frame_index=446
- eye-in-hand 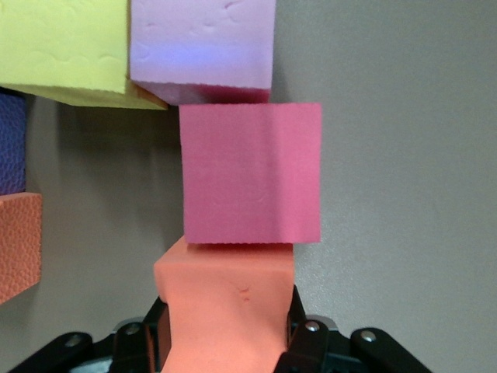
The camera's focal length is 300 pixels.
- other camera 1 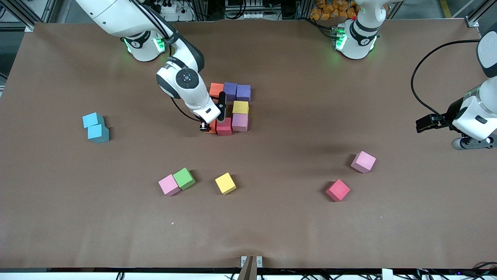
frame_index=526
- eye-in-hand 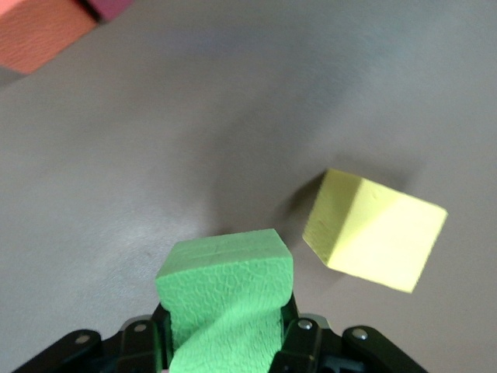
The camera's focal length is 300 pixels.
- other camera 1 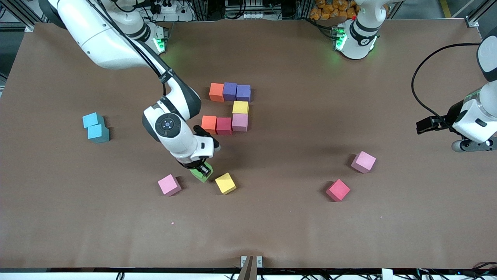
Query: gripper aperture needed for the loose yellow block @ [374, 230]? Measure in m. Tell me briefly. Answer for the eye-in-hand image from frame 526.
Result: About 0.060 m, judging by the image.
